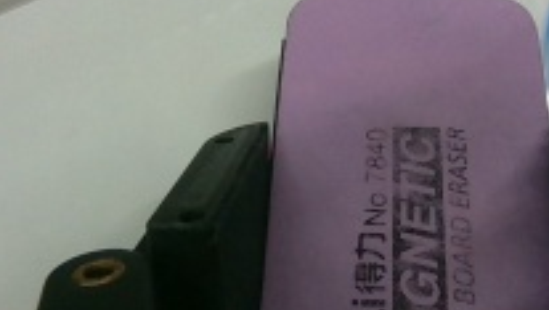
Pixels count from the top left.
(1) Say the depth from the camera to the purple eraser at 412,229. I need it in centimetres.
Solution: 8.4 centimeters.
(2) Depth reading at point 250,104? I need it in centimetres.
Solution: 14.9 centimeters.
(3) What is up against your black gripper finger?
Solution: A purple board eraser
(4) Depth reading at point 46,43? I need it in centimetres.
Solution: 17.1 centimeters.
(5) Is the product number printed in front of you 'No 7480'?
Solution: No, it reads 'No 7840'
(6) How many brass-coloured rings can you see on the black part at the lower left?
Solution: There is one brass-coloured ring.
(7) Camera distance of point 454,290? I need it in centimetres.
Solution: 7.9 centimeters.
